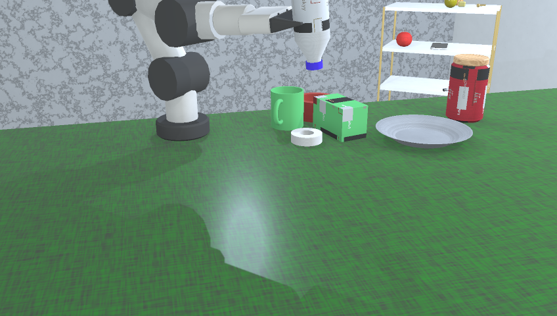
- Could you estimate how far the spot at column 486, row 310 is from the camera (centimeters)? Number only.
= 59.6
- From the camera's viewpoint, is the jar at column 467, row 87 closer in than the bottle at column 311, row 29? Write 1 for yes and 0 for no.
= 0
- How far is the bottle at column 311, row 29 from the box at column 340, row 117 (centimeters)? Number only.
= 27.6
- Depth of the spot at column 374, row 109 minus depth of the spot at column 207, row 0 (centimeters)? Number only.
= 35.0
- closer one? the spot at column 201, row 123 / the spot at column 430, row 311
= spot at column 430, row 311
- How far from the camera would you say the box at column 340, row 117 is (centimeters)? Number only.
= 111.0
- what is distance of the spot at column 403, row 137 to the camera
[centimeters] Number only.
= 113.7
